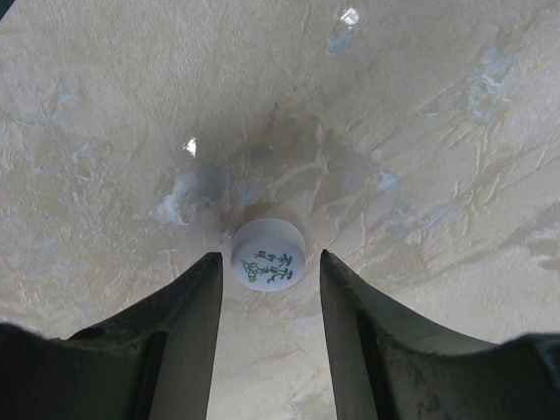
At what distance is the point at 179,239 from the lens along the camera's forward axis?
15.9 centimetres

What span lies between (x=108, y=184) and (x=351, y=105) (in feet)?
0.303

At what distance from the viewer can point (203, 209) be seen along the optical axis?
15.1 cm

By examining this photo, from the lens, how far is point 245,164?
14.2 centimetres

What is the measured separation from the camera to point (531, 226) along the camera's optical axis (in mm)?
160

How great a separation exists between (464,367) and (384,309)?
48 mm

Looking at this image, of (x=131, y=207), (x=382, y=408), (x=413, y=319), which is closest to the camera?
(x=382, y=408)

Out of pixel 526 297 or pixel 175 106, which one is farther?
pixel 526 297

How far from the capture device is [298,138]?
0.449ft

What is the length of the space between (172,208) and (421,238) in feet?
0.332

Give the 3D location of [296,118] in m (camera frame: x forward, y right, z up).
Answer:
(0.133, 0.006, 0.031)

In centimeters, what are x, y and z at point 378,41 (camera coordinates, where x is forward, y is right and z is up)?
(12.0, 3.0, 5.2)

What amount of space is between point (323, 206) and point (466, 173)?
54 mm

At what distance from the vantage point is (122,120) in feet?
0.431

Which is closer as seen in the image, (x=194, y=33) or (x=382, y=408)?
(x=382, y=408)

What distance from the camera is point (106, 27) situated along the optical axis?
116mm

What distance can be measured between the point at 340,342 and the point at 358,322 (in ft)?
0.064

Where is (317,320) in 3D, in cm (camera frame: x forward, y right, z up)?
(18.7, 1.8, -5.3)

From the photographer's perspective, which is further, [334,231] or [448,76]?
[334,231]

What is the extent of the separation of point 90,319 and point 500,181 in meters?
0.188

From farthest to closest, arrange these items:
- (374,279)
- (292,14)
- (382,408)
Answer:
(374,279), (292,14), (382,408)

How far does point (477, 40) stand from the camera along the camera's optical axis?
121mm

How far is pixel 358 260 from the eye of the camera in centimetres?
16.7
